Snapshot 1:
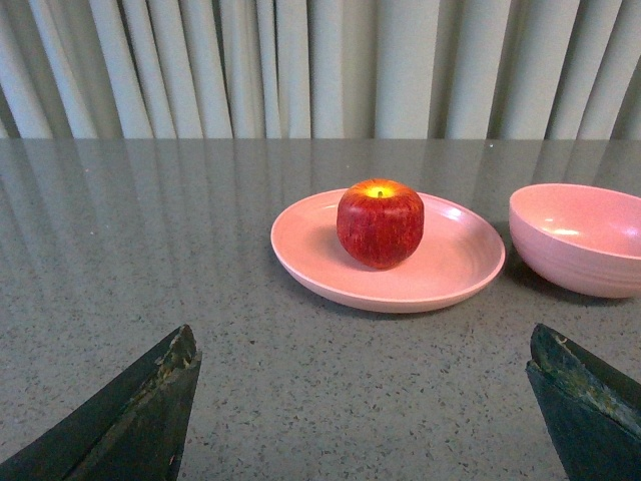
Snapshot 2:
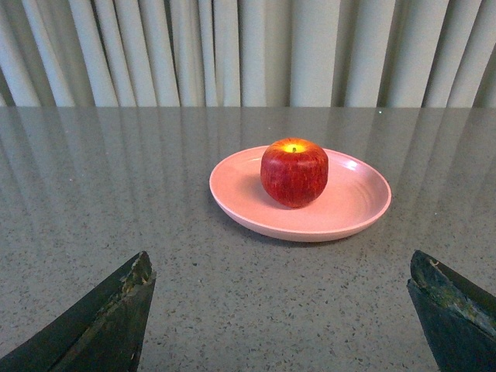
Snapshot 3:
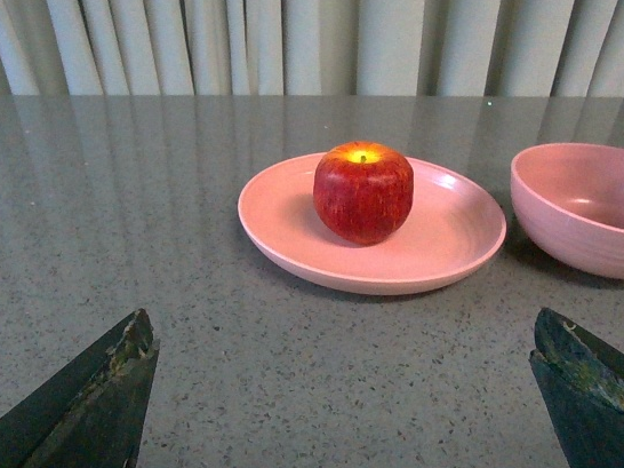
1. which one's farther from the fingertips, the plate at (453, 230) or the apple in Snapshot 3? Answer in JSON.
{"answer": "plate"}
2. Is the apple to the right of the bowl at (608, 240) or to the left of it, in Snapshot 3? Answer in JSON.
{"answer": "left"}
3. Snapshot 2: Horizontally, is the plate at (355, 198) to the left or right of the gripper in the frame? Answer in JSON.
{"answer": "right"}
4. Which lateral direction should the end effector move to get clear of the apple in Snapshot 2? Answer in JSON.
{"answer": "left"}
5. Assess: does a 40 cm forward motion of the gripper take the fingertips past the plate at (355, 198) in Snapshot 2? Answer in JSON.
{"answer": true}
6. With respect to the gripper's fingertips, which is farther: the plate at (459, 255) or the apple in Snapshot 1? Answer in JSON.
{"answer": "plate"}
